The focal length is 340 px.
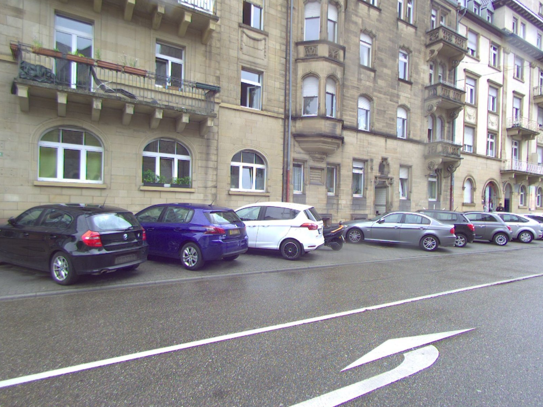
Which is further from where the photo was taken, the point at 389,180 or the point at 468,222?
the point at 389,180

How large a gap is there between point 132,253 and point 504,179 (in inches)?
1288

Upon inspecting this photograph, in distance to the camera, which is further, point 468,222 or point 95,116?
point 468,222

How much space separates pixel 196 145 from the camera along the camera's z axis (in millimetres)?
13848

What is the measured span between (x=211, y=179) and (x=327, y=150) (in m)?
7.10

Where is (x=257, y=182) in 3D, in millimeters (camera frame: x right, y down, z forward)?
(-684, -987, 16737)

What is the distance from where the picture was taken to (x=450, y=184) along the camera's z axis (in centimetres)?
2514

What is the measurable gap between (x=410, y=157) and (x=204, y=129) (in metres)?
14.9

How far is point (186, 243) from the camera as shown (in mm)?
7808

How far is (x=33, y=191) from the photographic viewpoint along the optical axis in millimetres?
10778

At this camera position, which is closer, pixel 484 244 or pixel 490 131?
pixel 484 244

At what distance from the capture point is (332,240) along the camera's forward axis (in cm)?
1183

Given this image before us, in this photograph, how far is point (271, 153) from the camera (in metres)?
16.4

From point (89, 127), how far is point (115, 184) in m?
2.09

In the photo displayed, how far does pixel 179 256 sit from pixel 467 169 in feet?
83.9

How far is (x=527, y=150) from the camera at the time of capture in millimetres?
32370

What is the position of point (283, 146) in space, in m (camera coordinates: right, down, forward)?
(0.59, -2.73, 16.80)

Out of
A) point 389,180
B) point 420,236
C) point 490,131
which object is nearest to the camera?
point 420,236

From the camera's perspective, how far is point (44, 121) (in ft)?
35.8

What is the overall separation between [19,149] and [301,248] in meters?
9.37

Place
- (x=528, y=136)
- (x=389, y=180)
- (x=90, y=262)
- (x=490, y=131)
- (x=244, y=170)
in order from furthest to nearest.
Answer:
(x=528, y=136) > (x=490, y=131) > (x=389, y=180) > (x=244, y=170) > (x=90, y=262)

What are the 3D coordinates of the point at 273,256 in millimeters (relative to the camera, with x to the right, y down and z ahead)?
(57, 1464, 9721)

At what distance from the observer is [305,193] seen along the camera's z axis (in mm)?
17615
